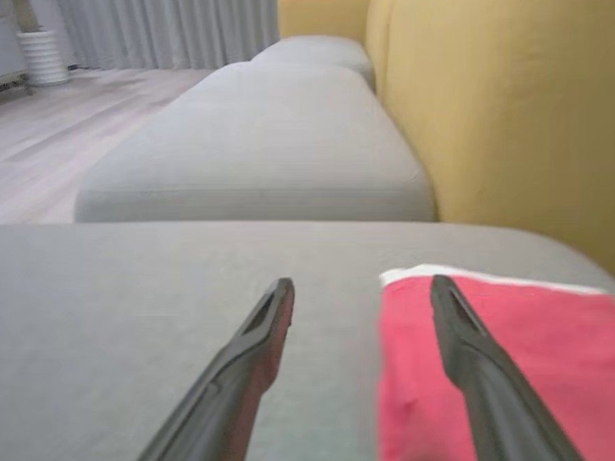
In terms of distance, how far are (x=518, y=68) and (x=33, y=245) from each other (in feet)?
1.673

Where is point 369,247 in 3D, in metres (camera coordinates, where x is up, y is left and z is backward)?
(-0.016, -0.057, -0.308)

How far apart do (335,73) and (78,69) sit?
319.7 centimetres

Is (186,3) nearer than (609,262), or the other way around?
(609,262)

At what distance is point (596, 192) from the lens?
39.8cm

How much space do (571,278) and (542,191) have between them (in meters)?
0.174

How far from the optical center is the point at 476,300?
0.191 metres

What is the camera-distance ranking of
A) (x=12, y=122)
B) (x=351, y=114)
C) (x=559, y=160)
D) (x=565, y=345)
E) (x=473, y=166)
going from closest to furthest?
(x=565, y=345) < (x=559, y=160) < (x=473, y=166) < (x=351, y=114) < (x=12, y=122)

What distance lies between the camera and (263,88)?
0.920 m

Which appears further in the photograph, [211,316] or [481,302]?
[211,316]

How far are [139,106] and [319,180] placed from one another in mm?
2094

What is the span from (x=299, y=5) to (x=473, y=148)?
7.846 ft

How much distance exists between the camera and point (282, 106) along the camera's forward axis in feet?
2.529

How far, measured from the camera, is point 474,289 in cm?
20.3

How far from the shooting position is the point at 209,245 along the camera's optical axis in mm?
318

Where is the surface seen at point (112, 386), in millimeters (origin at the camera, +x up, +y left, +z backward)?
(-84, 105, -192)

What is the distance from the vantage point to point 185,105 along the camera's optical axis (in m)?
0.811

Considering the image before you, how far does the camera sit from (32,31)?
2.722 meters

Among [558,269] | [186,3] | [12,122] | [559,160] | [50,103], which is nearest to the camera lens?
[558,269]

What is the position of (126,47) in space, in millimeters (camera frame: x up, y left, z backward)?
(1593, 1558, -3318)

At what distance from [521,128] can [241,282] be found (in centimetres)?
36.2

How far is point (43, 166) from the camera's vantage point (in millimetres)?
1499

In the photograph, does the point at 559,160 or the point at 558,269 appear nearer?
the point at 558,269
